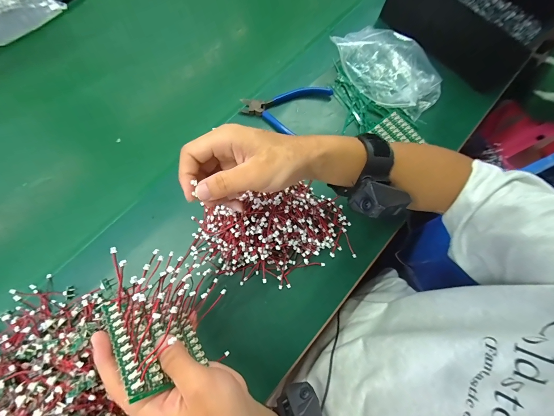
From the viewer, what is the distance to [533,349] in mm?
201

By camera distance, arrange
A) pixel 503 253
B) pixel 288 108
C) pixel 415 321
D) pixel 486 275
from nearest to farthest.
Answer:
pixel 503 253 < pixel 486 275 < pixel 415 321 < pixel 288 108

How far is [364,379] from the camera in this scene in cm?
35.5

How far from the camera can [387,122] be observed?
0.40m

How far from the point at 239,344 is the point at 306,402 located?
0.325ft

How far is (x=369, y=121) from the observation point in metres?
0.41

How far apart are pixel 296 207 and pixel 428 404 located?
0.24m

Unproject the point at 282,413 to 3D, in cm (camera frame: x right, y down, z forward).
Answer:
(0.5, 22.0, 27.6)

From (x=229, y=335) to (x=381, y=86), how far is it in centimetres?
43.3

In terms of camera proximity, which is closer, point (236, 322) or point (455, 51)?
point (236, 322)

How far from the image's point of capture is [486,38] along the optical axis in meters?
0.39

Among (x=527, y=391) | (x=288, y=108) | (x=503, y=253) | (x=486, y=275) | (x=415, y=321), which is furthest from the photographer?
(x=288, y=108)

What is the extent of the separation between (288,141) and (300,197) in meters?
0.12

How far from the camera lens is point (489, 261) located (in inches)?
11.08

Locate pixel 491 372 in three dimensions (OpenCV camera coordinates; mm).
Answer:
(183, 140, 220)

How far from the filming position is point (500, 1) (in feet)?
1.50

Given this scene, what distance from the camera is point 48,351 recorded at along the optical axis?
0.27 metres

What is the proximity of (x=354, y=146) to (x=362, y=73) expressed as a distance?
23.4cm

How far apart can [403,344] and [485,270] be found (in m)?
0.13

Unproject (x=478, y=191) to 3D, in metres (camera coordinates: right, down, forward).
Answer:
(0.216, -0.018, 0.276)

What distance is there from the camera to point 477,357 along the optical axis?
234 millimetres

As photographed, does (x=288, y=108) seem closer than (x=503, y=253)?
No
